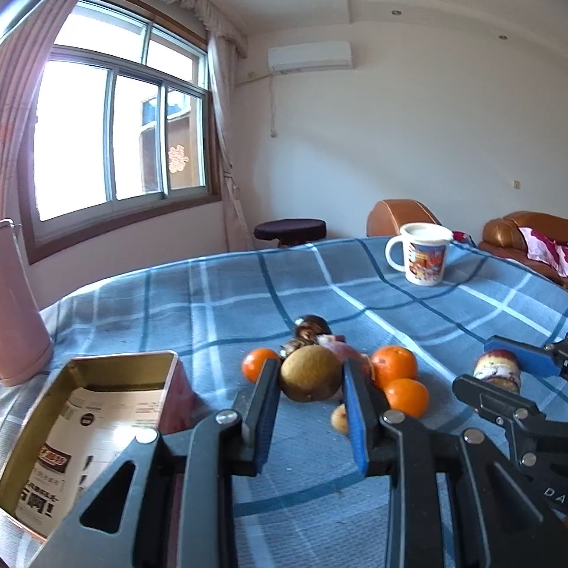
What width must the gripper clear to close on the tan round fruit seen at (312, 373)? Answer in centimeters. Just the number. 2.6
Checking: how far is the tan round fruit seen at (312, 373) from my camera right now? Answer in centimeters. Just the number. 10.5
